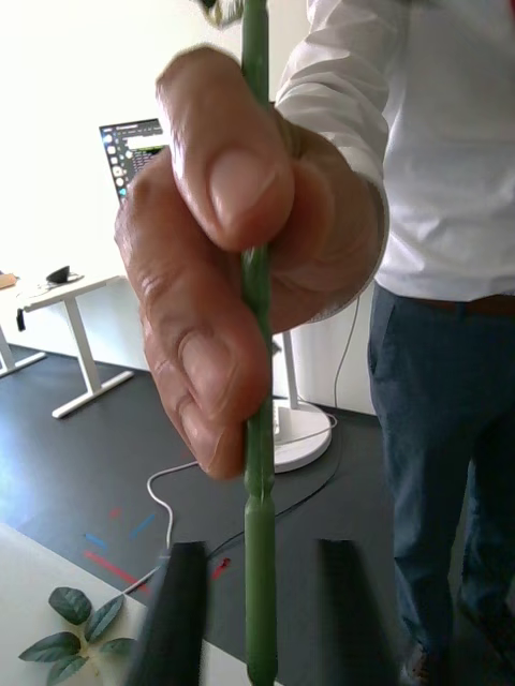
Relative to the camera, the point at (450, 118) sits at a depth of 0.48m.
The actual distance between the point at (450, 118) and the point at (430, 516) is close to 0.69m.
The range from the camera to the point at (421, 504) is 0.80m.
In this image, the depth of the point at (61, 161) is roughly 2.39m.
The estimated depth of the point at (129, 8) from the camera is 1.78m.
Of the point at (35, 330) and the point at (132, 59), the lower depth value goes to the point at (132, 59).
